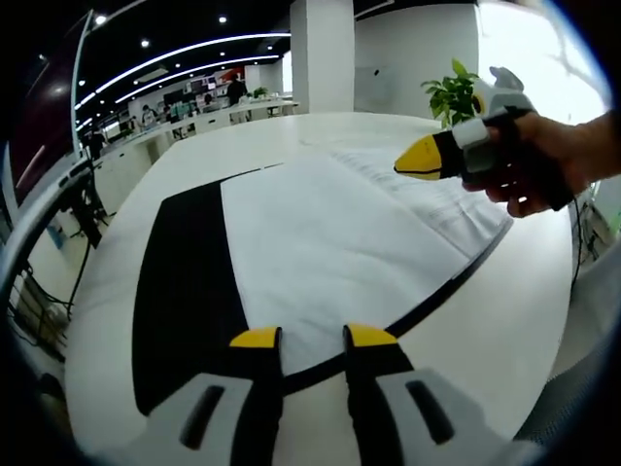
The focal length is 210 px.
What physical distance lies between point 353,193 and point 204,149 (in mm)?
499

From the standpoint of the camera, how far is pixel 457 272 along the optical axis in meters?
0.141

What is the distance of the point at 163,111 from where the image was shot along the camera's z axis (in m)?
3.554

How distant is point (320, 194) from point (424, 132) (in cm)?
68.3

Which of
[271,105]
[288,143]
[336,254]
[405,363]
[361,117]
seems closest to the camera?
[405,363]

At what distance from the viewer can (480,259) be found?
159mm

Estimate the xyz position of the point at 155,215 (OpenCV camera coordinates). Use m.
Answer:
(-0.239, -0.027, 0.247)

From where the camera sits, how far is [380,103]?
264.8 cm

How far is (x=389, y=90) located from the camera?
94.04 inches

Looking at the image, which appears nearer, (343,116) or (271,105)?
(343,116)

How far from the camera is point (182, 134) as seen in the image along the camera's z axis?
3.734 meters

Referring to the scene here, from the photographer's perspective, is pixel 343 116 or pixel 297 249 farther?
pixel 343 116

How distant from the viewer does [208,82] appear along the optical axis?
3.306m

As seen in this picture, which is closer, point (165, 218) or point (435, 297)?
point (435, 297)

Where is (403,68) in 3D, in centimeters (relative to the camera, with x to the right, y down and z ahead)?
(131.2, -233.6, 197.1)

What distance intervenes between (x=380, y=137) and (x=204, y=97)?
444.1cm

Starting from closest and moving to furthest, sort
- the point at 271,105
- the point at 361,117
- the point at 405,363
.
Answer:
the point at 405,363 → the point at 361,117 → the point at 271,105

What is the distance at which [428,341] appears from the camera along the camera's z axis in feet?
0.356

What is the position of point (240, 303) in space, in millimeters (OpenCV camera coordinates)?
(-53, 52, 141)

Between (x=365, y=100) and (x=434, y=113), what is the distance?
2.753 metres

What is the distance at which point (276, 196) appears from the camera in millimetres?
254

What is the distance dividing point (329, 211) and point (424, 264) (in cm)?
11.1

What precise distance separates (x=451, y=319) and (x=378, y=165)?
256 mm
